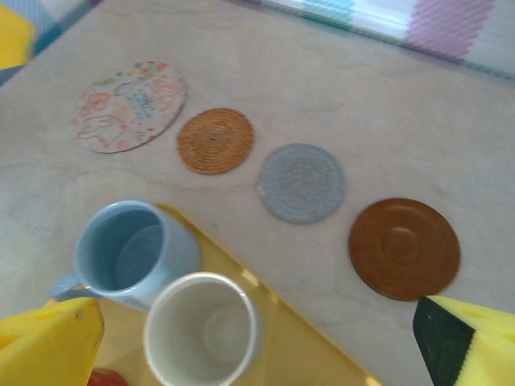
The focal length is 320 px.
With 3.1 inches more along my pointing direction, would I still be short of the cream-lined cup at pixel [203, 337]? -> yes
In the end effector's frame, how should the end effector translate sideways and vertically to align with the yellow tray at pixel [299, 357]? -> right by 1.6 inches and down by 7.9 inches
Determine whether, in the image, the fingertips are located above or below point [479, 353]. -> above
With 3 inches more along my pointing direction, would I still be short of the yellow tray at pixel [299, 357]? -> yes
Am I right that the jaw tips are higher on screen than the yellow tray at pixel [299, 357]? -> yes
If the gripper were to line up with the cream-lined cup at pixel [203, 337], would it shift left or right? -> left
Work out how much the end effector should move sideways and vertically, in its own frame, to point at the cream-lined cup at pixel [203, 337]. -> left by 2.1 inches and down by 7.6 inches
